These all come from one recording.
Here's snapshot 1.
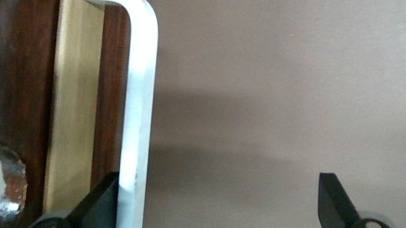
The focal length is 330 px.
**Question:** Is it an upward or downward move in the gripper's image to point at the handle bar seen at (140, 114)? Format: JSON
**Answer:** {"estimate": "up"}

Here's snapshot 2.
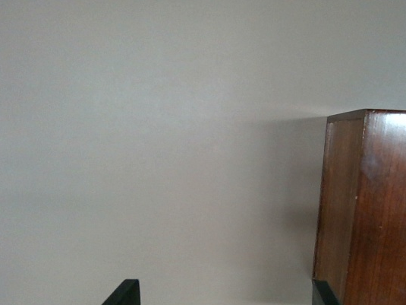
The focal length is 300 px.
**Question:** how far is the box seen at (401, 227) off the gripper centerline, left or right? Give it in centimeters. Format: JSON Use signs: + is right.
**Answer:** {"right_cm": 21.8}

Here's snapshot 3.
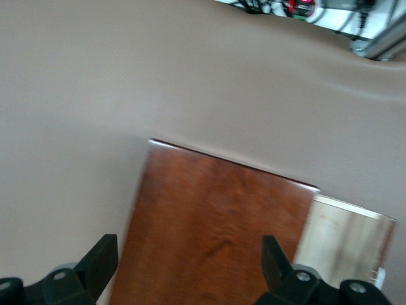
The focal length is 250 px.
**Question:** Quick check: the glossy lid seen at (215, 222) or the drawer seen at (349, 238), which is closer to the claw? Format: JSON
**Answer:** {"estimate": "glossy lid"}

